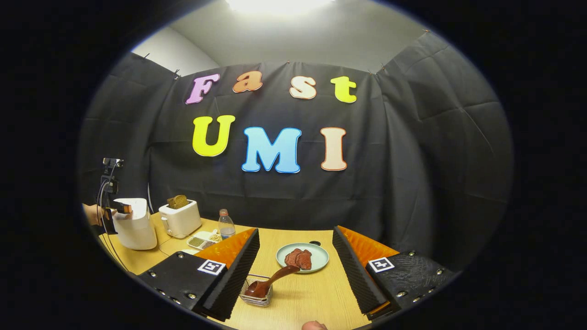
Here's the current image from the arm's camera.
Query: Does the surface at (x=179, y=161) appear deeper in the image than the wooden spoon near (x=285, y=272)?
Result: yep
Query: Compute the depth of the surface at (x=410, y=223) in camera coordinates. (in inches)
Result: 20.7in
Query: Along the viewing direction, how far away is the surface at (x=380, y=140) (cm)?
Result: 85.9cm
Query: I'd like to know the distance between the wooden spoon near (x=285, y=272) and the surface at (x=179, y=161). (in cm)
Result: 106.1cm
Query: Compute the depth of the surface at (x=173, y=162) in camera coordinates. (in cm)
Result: 82.8cm
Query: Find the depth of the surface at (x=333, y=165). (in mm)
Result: 847mm
